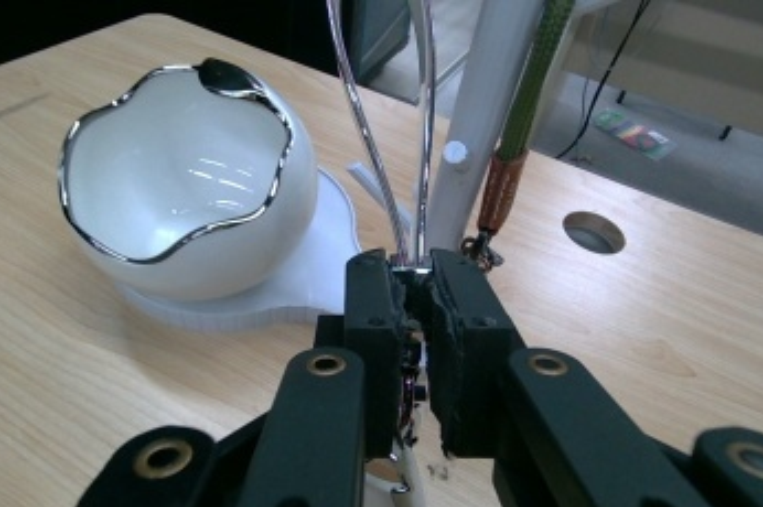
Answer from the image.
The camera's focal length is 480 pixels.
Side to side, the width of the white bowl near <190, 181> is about 11.9 cm.
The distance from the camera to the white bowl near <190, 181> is 30.2 cm.
